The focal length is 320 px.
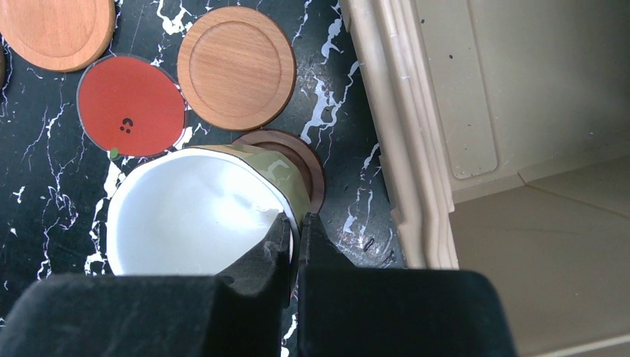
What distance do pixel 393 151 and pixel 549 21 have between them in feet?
0.768

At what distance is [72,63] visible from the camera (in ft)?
0.799

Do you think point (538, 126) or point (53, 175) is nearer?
point (538, 126)

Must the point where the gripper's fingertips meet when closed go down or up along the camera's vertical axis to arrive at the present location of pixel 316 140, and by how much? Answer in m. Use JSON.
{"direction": "up", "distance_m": 0.050}

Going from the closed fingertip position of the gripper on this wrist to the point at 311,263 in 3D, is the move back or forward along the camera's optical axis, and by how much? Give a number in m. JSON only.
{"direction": "back", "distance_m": 0.064}

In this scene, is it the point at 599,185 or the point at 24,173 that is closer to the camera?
the point at 599,185

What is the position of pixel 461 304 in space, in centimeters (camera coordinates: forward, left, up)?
(3.2, -1.5, -1.2)

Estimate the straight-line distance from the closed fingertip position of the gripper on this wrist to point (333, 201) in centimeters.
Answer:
11.7

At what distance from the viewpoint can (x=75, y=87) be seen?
253 millimetres

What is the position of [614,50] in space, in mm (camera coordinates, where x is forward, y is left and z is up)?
(231, -217, 95)

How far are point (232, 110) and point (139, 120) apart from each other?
7.7 centimetres

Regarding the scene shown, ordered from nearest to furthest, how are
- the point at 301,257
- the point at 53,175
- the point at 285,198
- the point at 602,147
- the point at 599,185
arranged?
the point at 301,257 → the point at 285,198 → the point at 599,185 → the point at 602,147 → the point at 53,175

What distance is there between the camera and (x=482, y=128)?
0.246 metres

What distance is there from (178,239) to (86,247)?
182mm

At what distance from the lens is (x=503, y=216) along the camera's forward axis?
8.12 inches

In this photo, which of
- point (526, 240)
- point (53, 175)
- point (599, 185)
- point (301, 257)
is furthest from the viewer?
point (53, 175)

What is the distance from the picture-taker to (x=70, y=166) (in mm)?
265

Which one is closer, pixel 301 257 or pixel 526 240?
pixel 301 257

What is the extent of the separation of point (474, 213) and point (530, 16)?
14.8 cm

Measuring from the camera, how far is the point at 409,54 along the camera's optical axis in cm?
8.1

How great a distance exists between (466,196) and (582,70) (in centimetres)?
12.4

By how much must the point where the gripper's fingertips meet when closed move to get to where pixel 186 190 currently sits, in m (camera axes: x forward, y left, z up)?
(0.005, 0.054, 0.013)

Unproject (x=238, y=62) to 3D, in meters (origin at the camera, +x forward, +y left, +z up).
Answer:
(0.240, 0.057, 0.089)

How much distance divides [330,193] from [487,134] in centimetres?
13.0

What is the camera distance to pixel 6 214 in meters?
0.275

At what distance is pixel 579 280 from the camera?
131mm

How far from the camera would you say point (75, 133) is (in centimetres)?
26.0
